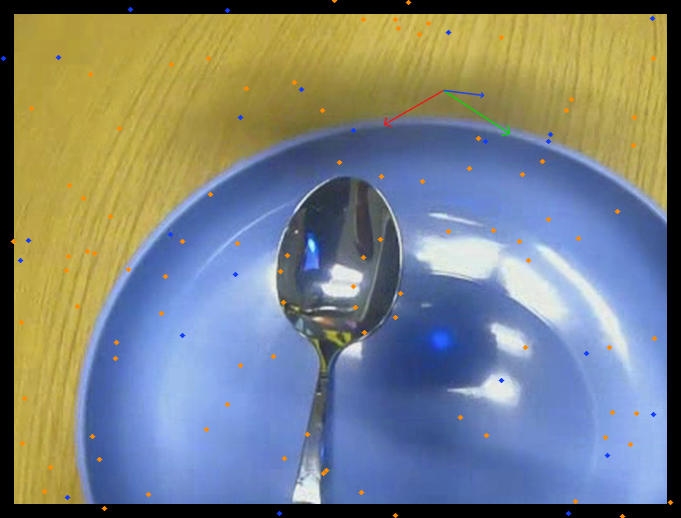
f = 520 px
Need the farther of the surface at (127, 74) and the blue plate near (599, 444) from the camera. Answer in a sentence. Of the pair the surface at (127, 74) and the blue plate near (599, 444), the one farther out is the surface at (127, 74).
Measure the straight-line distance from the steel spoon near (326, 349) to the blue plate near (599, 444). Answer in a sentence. The actual distance between the steel spoon near (326, 349) and the blue plate near (599, 444) is close to 8.9 cm.
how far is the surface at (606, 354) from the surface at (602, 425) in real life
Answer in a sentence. The surface at (606, 354) lies at a distance from the surface at (602, 425) of about 2.5 cm.
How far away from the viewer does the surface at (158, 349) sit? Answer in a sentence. The camera sees the surface at (158, 349) at a depth of 14.4 cm.
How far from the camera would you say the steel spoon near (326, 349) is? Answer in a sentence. The z-distance from the camera to the steel spoon near (326, 349) is 14.3 cm.
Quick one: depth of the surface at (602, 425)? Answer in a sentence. In this image, the depth of the surface at (602, 425) is roughly 13.4 cm.
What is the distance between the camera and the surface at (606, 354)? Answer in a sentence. The distance between the lens and the surface at (606, 354) is 13.8 cm.
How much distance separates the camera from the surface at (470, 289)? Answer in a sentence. The camera sees the surface at (470, 289) at a depth of 14.8 cm.
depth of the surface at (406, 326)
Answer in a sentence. Along the camera's viewing axis, the surface at (406, 326) is 14.7 cm out.
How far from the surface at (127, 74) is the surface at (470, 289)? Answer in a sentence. distance from the surface at (470, 289) to the surface at (127, 74) is roughly 16.7 cm
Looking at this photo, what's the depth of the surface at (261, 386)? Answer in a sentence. The distance from the camera to the surface at (261, 386) is 14.6 cm.
